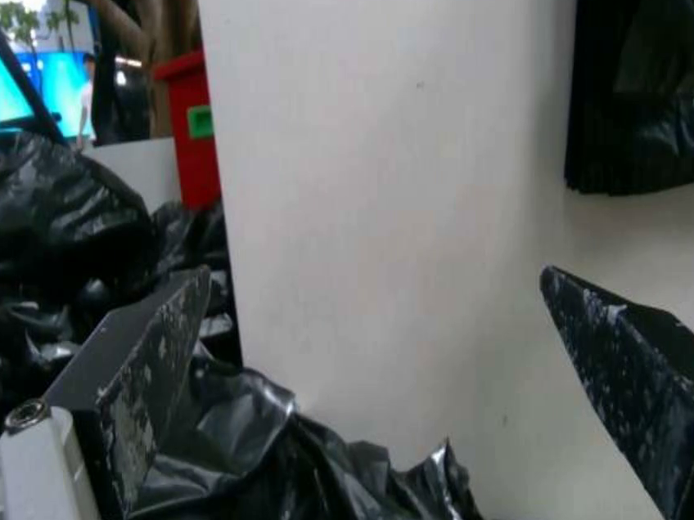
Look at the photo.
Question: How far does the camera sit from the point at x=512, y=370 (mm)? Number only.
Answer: 502

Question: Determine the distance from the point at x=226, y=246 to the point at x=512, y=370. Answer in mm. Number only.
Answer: 413

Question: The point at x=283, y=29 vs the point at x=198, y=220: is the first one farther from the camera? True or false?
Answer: False

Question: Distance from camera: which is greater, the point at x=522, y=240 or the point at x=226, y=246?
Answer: point at x=226, y=246

